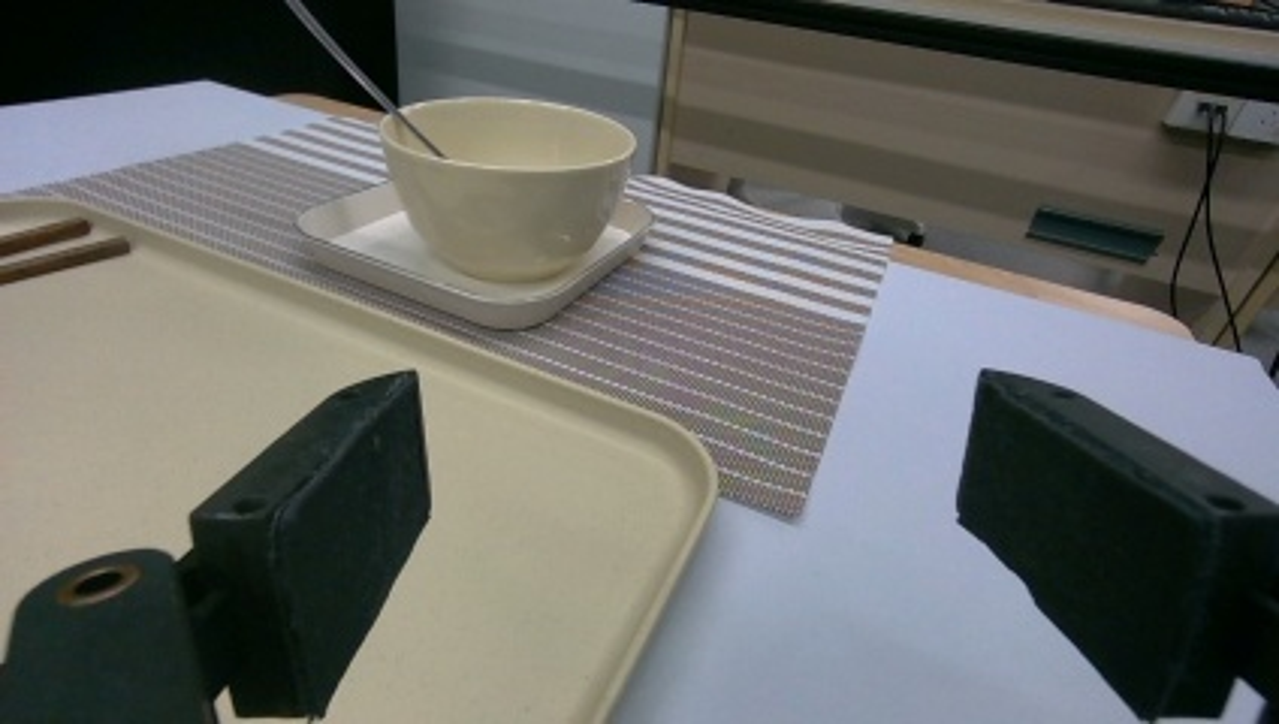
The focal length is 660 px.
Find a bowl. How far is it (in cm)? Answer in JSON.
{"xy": [508, 203], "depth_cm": 27.8}
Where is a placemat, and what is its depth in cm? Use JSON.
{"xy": [713, 336], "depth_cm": 30.6}
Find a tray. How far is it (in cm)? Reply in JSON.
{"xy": [176, 351], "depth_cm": 25.0}
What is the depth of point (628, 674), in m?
0.149
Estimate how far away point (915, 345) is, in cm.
31.9
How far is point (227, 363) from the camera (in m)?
0.247
